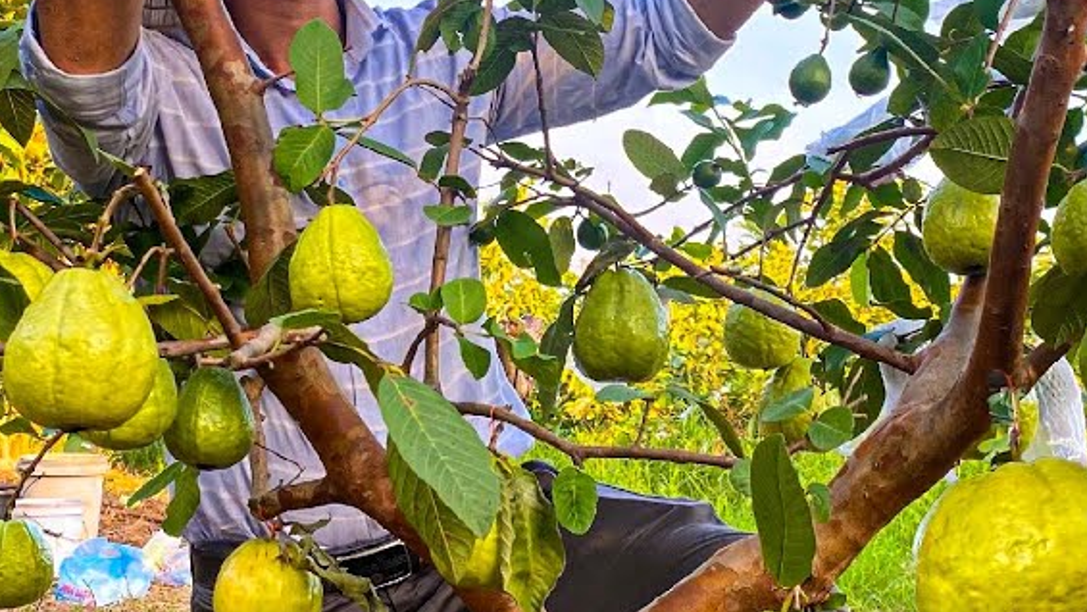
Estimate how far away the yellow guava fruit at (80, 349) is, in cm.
103.5
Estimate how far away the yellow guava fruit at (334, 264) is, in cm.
114.0
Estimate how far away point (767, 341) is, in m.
1.759
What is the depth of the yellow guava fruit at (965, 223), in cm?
144.4
